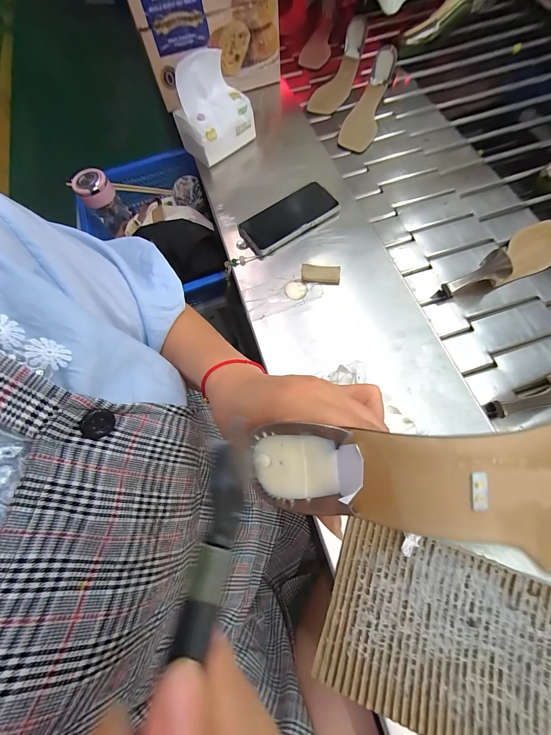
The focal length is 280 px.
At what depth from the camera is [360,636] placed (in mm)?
278

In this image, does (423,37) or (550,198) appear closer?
(550,198)

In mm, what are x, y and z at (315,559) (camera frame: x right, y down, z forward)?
(65, 313, 450)

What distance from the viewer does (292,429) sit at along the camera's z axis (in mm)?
134

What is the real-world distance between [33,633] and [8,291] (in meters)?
0.178

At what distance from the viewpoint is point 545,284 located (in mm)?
461

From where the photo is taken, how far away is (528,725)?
249mm

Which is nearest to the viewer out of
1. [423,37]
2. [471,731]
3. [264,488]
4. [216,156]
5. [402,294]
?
[264,488]

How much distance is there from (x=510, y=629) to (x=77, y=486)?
0.412 meters

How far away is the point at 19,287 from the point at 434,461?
0.762 ft

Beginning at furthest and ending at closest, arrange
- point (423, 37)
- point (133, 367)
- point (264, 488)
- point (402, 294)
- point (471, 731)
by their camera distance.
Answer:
point (423, 37), point (402, 294), point (471, 731), point (133, 367), point (264, 488)

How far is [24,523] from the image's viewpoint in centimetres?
14.5

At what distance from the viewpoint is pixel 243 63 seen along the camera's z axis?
587 mm

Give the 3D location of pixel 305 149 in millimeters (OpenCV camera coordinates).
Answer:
(59, -428, 543)

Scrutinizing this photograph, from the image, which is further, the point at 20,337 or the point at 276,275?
the point at 276,275

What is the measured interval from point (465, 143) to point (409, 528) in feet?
2.706

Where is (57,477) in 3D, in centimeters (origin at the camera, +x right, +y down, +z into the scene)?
(-12.3, 6.2, 15.6)

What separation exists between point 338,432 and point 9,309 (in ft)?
0.634

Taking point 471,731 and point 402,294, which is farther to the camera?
point 402,294

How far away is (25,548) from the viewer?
143 mm

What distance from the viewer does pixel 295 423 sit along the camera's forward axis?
5.23 inches

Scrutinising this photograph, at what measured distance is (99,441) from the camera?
0.575 ft

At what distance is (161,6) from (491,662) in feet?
3.335
